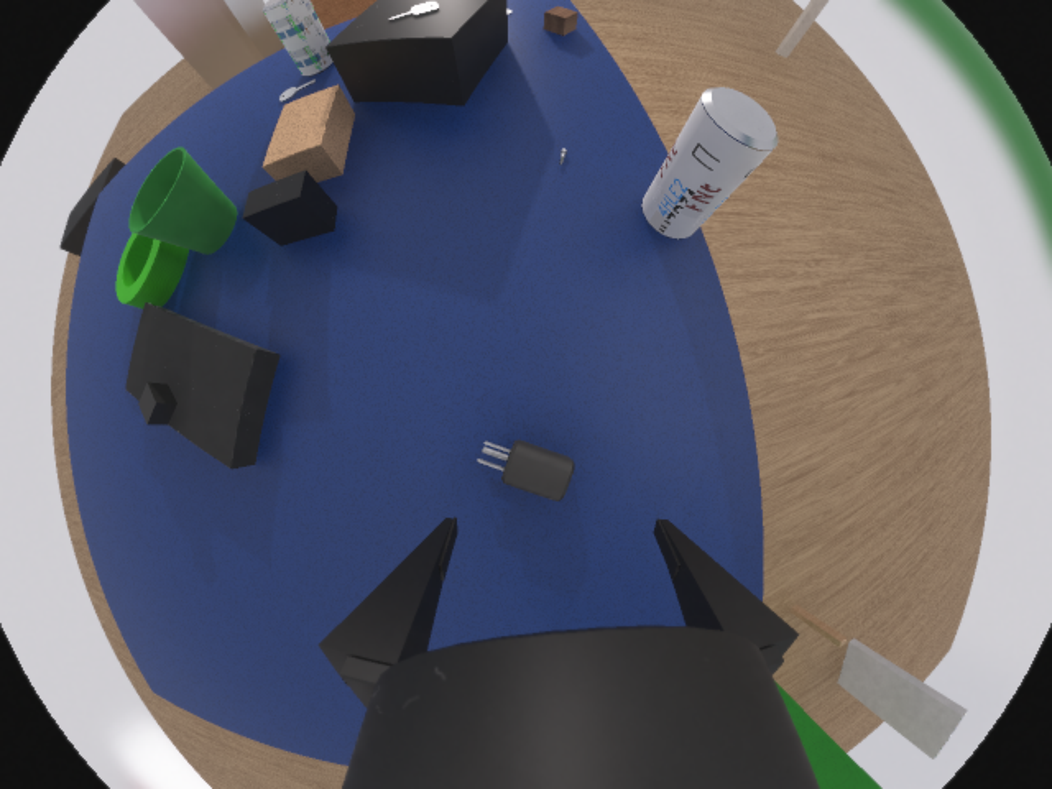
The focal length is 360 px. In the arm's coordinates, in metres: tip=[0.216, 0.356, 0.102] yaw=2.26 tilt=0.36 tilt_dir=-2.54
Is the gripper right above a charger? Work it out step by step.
Charger: at (533, 469)
Where the gripper would land: (541, 476)
Error right in the picture: about -0.005 m
Error up in the picture: about 0.004 m
Picture right, in the arm's axes = (cos(yaw), sin(yaw)) = (cos(2.26), sin(2.26)) = (-0.636, 0.772)
Picture up, in the arm's axes = (-sin(yaw), cos(yaw)) = (-0.772, -0.636)
Move = error right * picture right + error up * picture up = -0.005 * (-0.636, 0.772) + 0.004 * (-0.772, -0.636) = (0.000, -0.006) m
Goal = tip + move = (0.216, 0.356) + (0.000, -0.006) = (0.216, 0.350) m
Distance to move = sqrt(0.000^2 + (-0.006)^2) = 0.006 m
Lined up (within 0.02 m)? 0.006 < 0.02, so yes
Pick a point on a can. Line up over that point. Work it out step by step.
Can: at (709, 161)
Where the gripper would land: (541, 476)
Error right in the picture: about 0.095 m
Error up in the picture: about 0.190 m
Picture right, in the arm's axes = (cos(yaw), sin(yaw)) = (cos(2.26), sin(2.26)) = (-0.636, 0.772)
Picture up, in the arm's axes = (-sin(yaw), cos(yaw)) = (-0.772, -0.636)
Move = error right * picture right + error up * picture up = 0.095 * (-0.636, 0.772) + 0.190 * (-0.772, -0.636) = (-0.207, -0.048) m
Goal = tip + move = (0.216, 0.356) + (-0.207, -0.048) = (0.009, 0.308) m
Distance to move = sqrt((-0.207)^2 + (-0.048)^2) = 0.212 m
Lined up to begin with (within 0.02 m)? 0.212 >= 0.02, so no
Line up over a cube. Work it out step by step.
Cube: at (156, 403)
Where the gripper would land: (541, 476)
Error right in the picture: about -0.333 m
Error up in the picture: about 0.036 m
Picture right, in the arm's axes = (cos(yaw), sin(yaw)) = (cos(2.26), sin(2.26)) = (-0.636, 0.772)
Picture up, in the arm's axes = (-sin(yaw), cos(yaw)) = (-0.772, -0.636)
Move = error right * picture right + error up * picture up = -0.333 * (-0.636, 0.772) + 0.036 * (-0.772, -0.636) = (0.184, -0.280) m
Goal = tip + move = (0.216, 0.356) + (0.184, -0.280) = (0.400, 0.076) m
Distance to move = sqrt(0.184^2 + (-0.280)^2) = 0.335 m
Lined up to begin with (within 0.02 m)? 0.335 >= 0.02, so no
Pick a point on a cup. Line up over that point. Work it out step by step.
Cup: at (188, 207)
Where the gripper would land: (541, 476)
Error right in the picture: about -0.320 m
Error up in the picture: about 0.212 m
Picture right, in the arm's axes = (cos(yaw), sin(yaw)) = (cos(2.26), sin(2.26)) = (-0.636, 0.772)
Picture up, in the arm's axes = (-sin(yaw), cos(yaw)) = (-0.772, -0.636)
Move = error right * picture right + error up * picture up = -0.320 * (-0.636, 0.772) + 0.212 * (-0.772, -0.636) = (0.040, -0.382) m
Goal = tip + move = (0.216, 0.356) + (0.040, -0.382) = (0.256, -0.026) m
Distance to move = sqrt(0.040^2 + (-0.382)^2) = 0.384 m
Lined up to begin with (within 0.02 m)? 0.384 >= 0.02, so no
